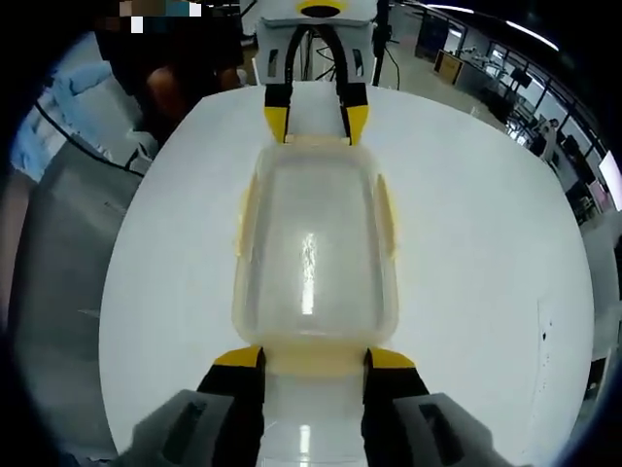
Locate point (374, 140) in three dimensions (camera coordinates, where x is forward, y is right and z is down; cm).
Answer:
(22.6, 8.0, -14.2)

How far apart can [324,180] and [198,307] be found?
6.15 inches

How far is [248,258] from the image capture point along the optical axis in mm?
149

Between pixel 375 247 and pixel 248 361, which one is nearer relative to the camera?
pixel 248 361

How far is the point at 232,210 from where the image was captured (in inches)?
7.20

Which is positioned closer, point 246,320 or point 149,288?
point 246,320

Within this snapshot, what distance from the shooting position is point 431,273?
0.519 feet

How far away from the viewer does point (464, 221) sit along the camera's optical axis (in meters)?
0.181

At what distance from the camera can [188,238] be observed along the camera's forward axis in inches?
6.78

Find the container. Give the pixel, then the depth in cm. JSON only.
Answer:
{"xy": [311, 243], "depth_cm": 15.0}

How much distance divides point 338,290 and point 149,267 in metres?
0.187

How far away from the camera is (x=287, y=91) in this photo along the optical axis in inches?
5.35

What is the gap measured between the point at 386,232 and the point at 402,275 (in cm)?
4.0

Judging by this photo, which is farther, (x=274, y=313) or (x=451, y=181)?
(x=451, y=181)

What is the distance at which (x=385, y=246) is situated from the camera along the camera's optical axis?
0.149m

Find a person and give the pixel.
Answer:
(165, 78)

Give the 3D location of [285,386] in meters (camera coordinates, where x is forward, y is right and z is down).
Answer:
(0.125, -0.020, 0.099)

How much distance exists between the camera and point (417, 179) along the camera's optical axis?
201 millimetres

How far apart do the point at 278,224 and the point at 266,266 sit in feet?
0.116
